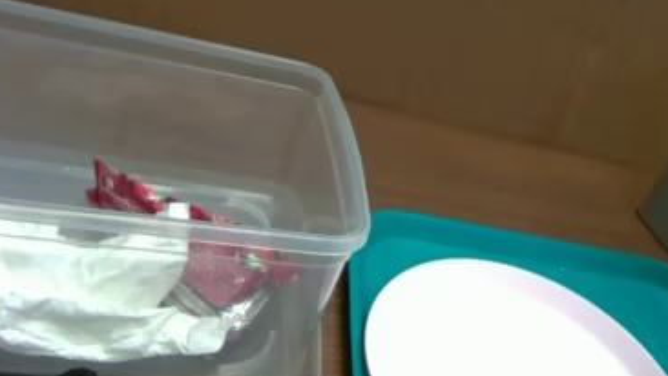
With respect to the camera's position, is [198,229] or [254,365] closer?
[198,229]

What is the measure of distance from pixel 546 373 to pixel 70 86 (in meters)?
0.328

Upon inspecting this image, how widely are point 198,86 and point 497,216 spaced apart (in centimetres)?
26.7

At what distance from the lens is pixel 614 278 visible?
0.447 metres

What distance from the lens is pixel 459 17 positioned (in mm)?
573

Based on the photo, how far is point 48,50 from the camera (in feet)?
1.159

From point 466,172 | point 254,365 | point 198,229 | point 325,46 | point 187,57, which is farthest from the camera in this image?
point 325,46

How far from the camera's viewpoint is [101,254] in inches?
10.60

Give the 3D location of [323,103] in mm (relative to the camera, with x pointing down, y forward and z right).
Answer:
(-50, 350, -5)

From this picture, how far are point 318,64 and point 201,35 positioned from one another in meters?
0.115

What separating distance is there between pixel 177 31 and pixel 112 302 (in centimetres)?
37.7

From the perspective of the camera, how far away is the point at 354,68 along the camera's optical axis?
0.602 meters

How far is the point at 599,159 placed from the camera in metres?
0.659

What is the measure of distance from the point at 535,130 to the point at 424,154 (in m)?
0.164

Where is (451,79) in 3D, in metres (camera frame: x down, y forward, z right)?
(-0.113, 0.608, 0.123)

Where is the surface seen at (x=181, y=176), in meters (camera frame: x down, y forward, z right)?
(-0.008, 0.410, -0.101)

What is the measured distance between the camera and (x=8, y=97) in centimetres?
36.8

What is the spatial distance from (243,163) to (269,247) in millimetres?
192

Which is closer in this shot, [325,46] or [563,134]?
[325,46]

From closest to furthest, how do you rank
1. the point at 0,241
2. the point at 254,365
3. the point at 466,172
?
the point at 0,241 < the point at 254,365 < the point at 466,172

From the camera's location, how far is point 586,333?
0.363 meters

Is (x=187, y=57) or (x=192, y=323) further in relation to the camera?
(x=187, y=57)

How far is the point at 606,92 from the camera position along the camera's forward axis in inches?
24.31
